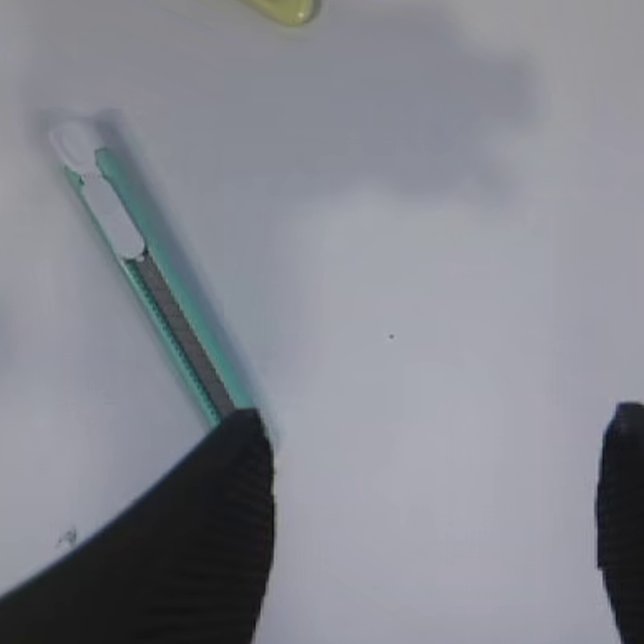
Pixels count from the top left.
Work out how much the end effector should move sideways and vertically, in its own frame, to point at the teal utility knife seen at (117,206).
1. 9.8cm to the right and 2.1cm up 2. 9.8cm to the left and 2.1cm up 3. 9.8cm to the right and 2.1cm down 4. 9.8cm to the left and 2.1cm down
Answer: 4
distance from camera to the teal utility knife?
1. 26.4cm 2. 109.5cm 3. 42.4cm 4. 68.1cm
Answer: 1
